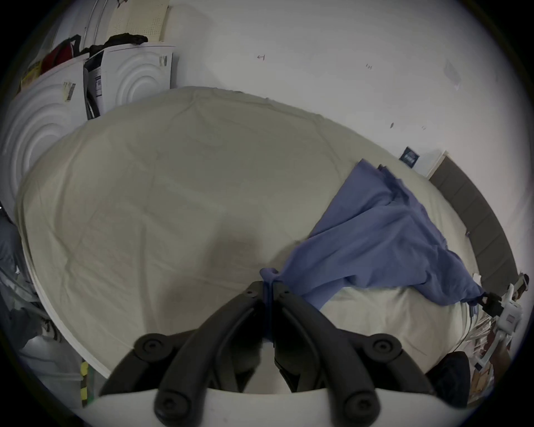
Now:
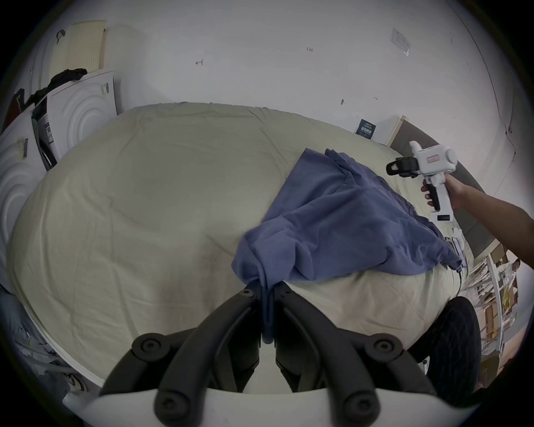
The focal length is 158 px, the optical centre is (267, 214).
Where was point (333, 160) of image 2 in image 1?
[384, 176]
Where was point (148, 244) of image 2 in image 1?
[193, 204]
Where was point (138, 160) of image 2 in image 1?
[194, 126]
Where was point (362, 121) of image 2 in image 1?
[407, 149]
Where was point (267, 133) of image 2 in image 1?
[324, 137]
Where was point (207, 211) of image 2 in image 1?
[267, 188]
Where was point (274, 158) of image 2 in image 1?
[333, 160]
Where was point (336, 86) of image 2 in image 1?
[388, 109]
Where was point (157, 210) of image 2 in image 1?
[211, 173]
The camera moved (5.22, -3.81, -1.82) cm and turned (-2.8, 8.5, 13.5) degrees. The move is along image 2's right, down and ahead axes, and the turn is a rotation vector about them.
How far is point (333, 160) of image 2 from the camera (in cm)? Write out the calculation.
Same point in image 1: (384, 176)
Lens distortion: too large to triangulate
Estimated depth ~ 38.9 cm
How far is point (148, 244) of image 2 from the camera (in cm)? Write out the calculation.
Same point in image 1: (193, 204)
Lens distortion: too large to triangulate
Estimated depth ~ 17.8 cm
